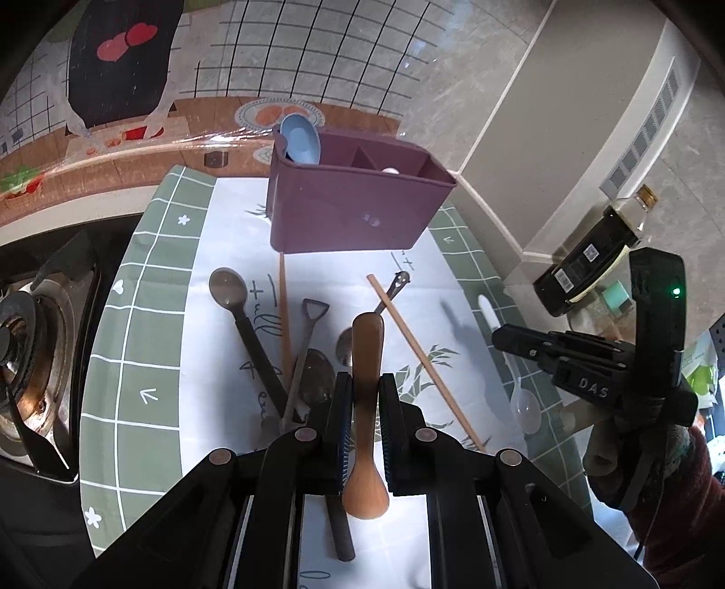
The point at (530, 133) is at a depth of 29.1cm.
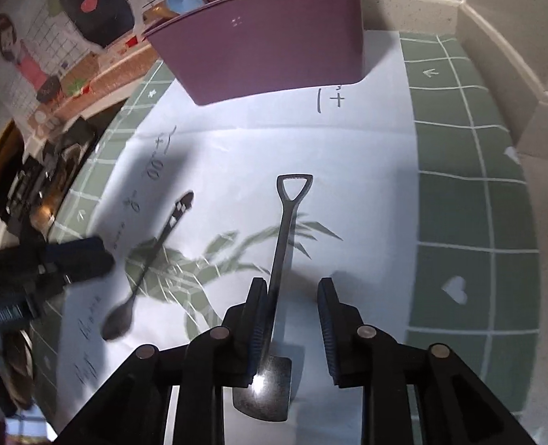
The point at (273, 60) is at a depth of 18.0cm.
